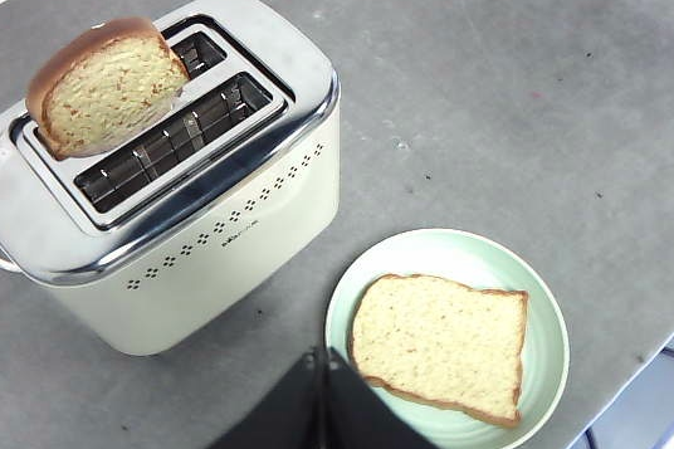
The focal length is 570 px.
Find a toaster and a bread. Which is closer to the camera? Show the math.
Toaster: at (199, 199), depth ~ 35.7 cm
Bread: at (444, 343), depth ~ 48.9 cm
Depths: 35.7 < 48.9
Closer to the camera: toaster
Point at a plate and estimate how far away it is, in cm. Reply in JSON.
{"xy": [449, 243], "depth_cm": 52.9}
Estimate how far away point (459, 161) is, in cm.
58.5
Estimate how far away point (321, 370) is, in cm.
11.7
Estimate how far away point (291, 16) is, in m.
0.69
